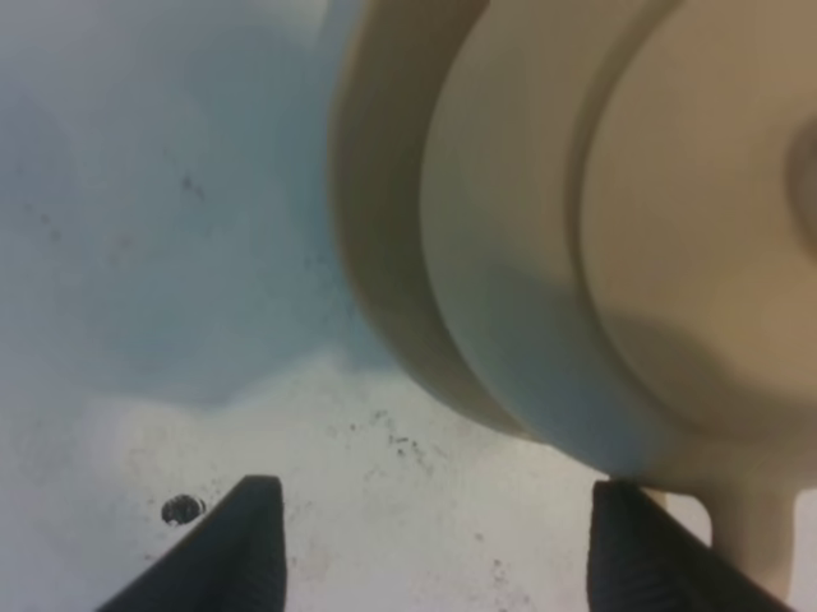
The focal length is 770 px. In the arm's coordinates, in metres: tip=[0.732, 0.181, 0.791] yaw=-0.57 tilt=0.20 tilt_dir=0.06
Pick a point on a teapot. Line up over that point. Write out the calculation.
Teapot: pixel (613, 255)
Going straight down, the gripper lands at: (397, 394)
Gap right in the picture ≈ 0.018 m
Gap up in the picture ≈ 0.044 m
Picture right, in the arm's axes = (cos(yaw), sin(yaw)) = (cos(-0.57), sin(-0.57)) = (0.842, -0.540)
Picture up, in the arm's axes = (-sin(yaw), cos(yaw)) = (0.540, 0.842)
Move = gap right * picture right + gap up * picture up = 0.018 * (0.842, -0.540) + 0.044 * (0.540, 0.842) = (0.039, 0.027) m
New position = tip + move = (0.732, 0.181) + (0.039, 0.027) = (0.771, 0.208) m
Distance to move = sqrt(0.039^2 + 0.027^2) = 0.047 m
Lined up already (within 0.02 m)? 0.047 >= 0.02, so no
